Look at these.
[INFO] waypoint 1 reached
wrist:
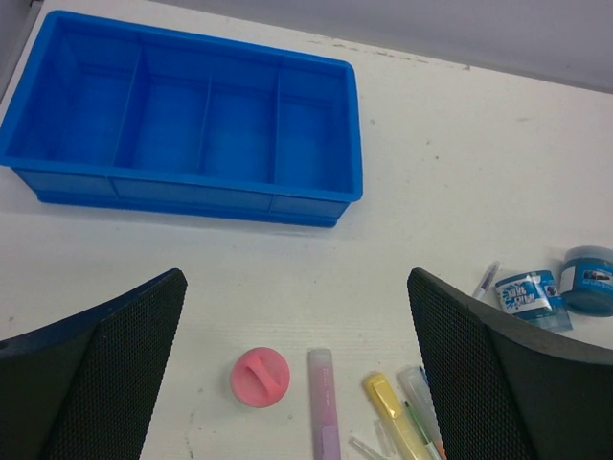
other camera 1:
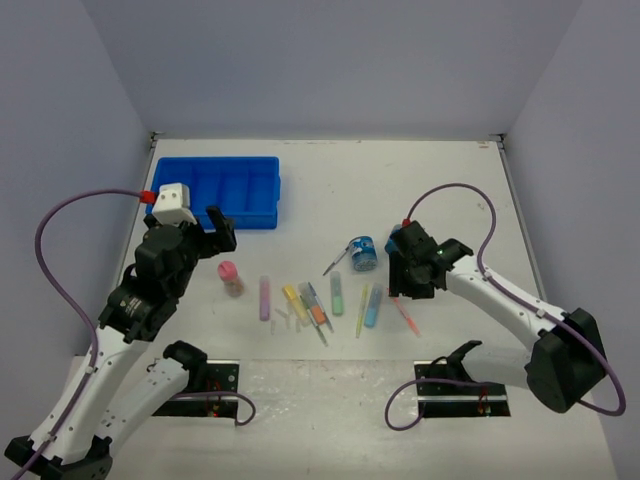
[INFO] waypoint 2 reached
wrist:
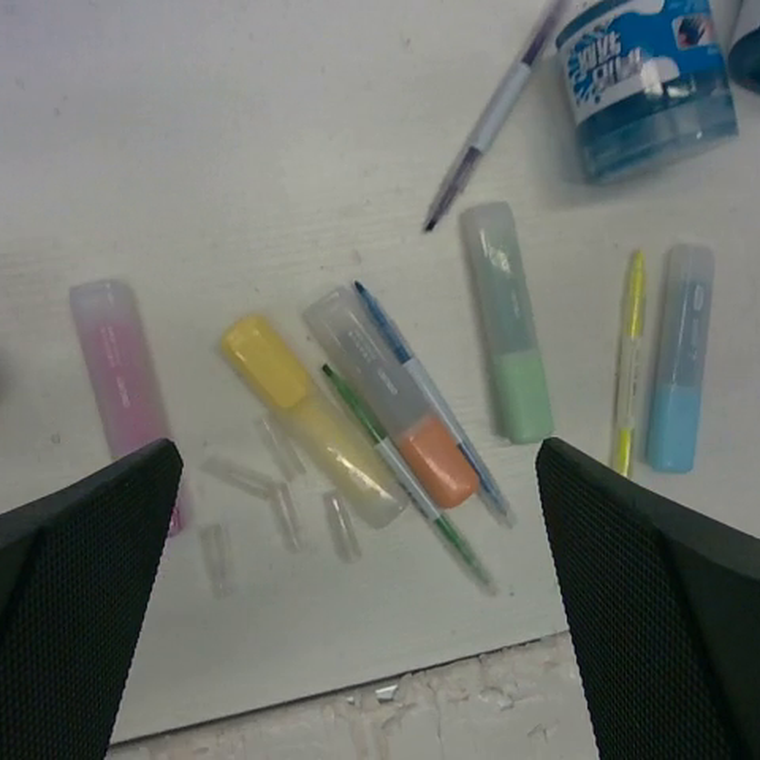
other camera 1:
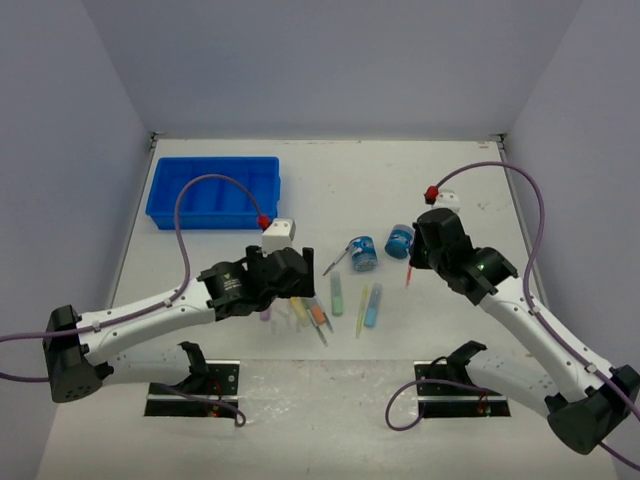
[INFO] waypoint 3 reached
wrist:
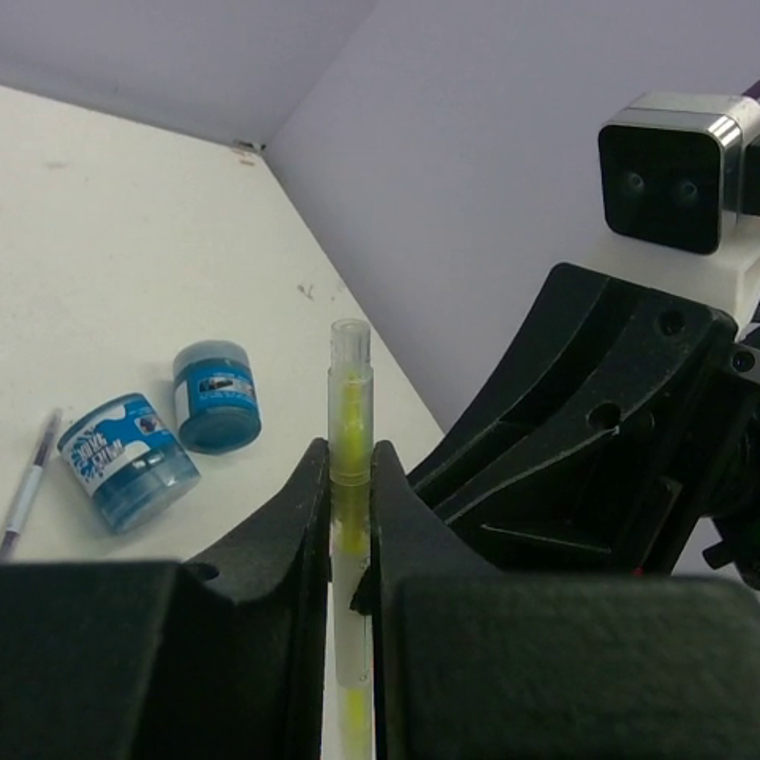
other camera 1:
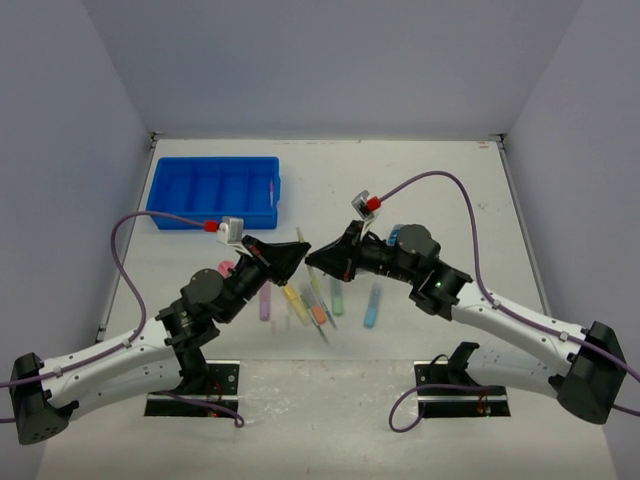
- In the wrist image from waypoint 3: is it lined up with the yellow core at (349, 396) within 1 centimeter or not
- Nope
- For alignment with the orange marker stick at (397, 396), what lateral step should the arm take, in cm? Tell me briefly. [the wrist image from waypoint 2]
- It's 1.6 centimeters to the right.
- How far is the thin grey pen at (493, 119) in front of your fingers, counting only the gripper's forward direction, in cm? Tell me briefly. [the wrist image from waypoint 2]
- The thin grey pen at (493, 119) is 21.2 centimeters ahead.
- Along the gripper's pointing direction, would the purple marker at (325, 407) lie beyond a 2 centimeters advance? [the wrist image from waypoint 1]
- Yep
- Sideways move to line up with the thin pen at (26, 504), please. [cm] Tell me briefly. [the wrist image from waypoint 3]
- About 21.0 centimeters to the left.
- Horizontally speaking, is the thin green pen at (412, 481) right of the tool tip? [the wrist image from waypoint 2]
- Yep
